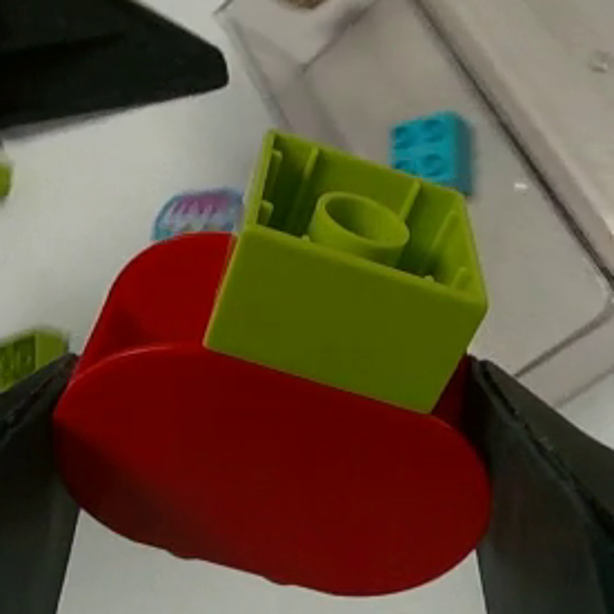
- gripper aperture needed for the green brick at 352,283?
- 3.1 cm.
